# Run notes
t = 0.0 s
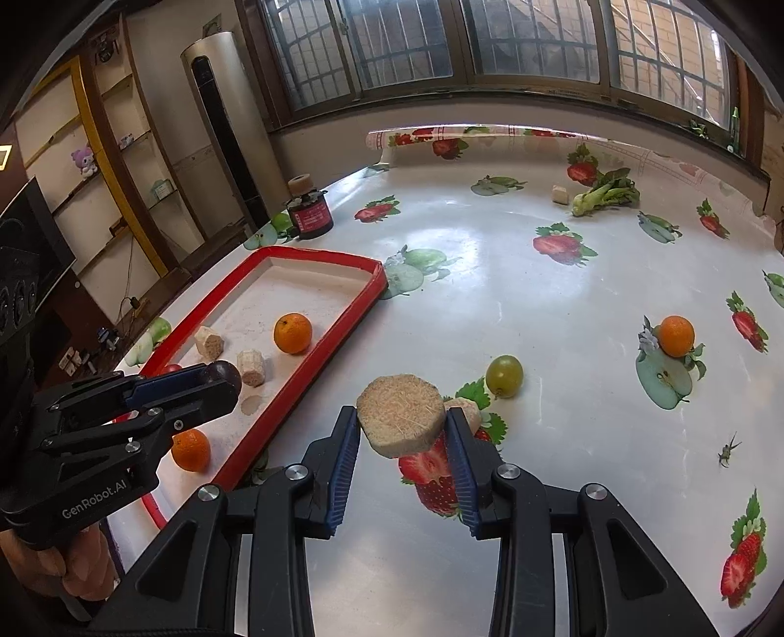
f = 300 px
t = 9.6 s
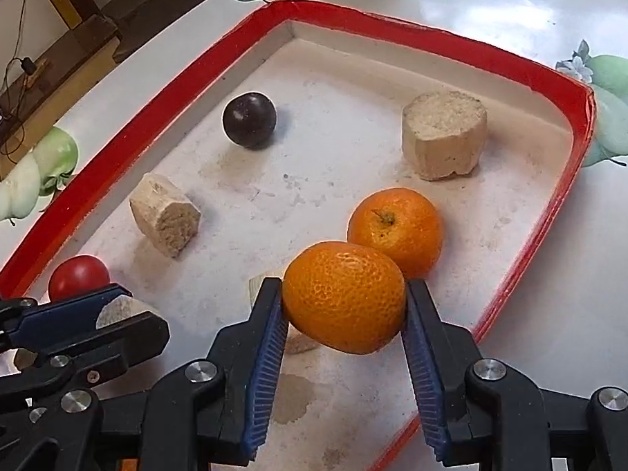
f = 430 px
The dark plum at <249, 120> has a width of 1 inch.
